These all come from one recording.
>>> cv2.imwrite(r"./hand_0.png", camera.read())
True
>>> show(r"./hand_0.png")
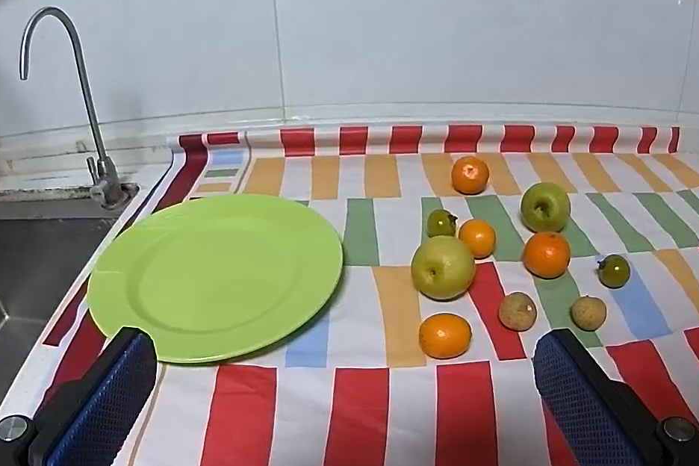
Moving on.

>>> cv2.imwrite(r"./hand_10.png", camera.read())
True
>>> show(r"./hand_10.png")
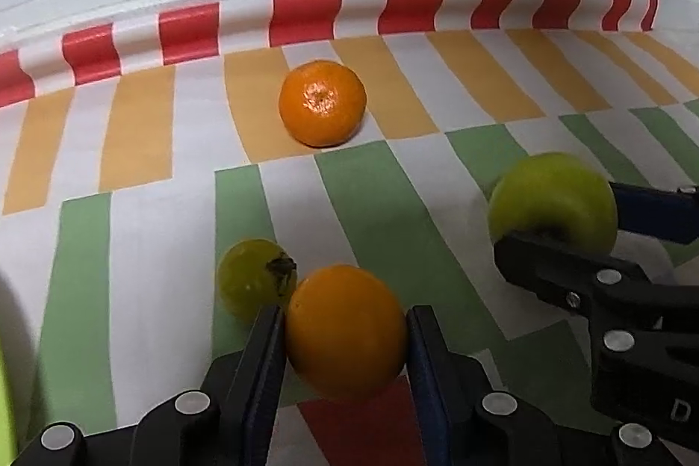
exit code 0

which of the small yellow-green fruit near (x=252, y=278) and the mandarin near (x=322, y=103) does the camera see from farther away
The mandarin, by depth.
